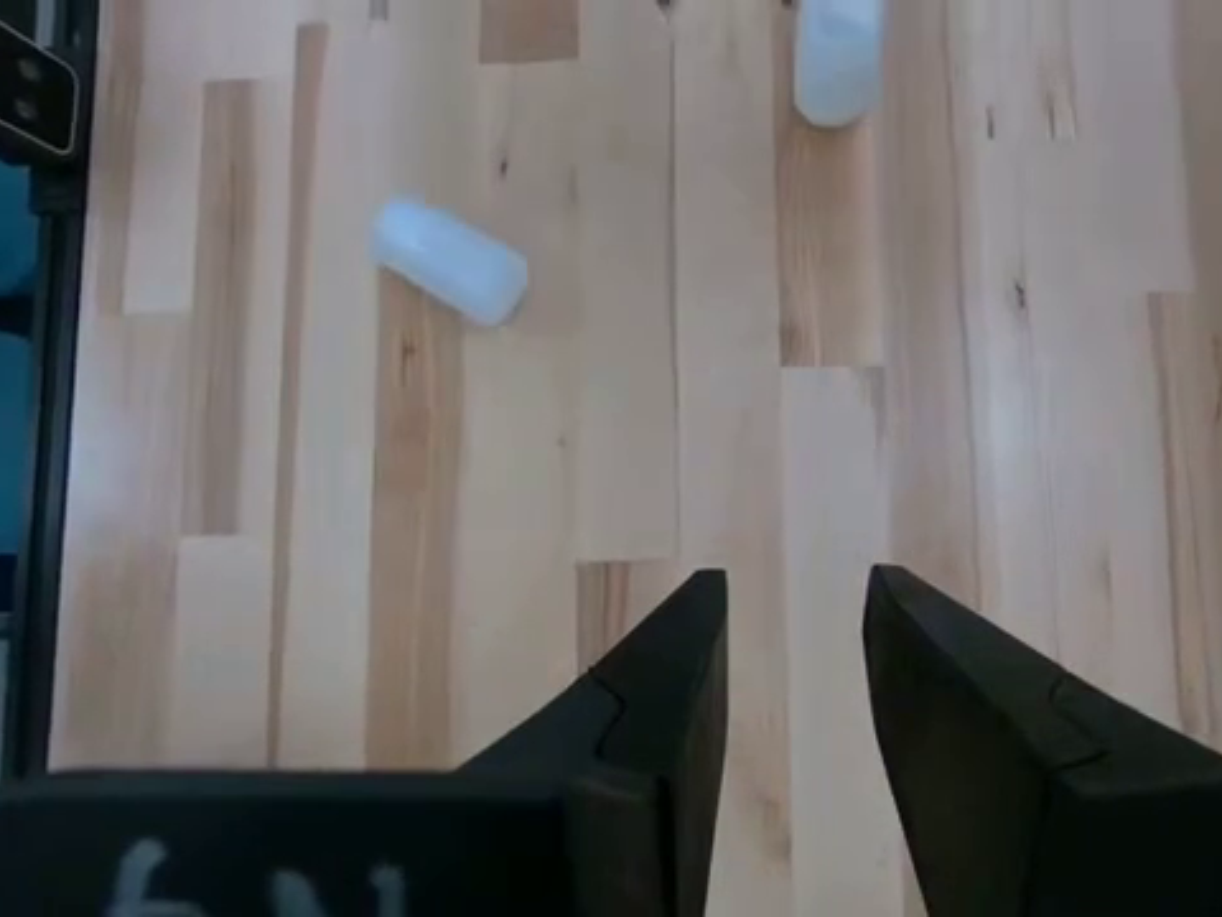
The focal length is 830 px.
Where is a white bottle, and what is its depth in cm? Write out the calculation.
Location: (826, 47)
Edge pixels: (795, 63), (882, 63)
Span in pixels = 882 - 795 = 87 px
Real span: about 3.6 cm
Distance = focal length * real span / span in pixels = 830 * 3.6 / 87 = 34.3 cm
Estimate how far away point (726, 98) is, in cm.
36.8
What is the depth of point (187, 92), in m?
0.39
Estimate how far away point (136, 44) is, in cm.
39.2
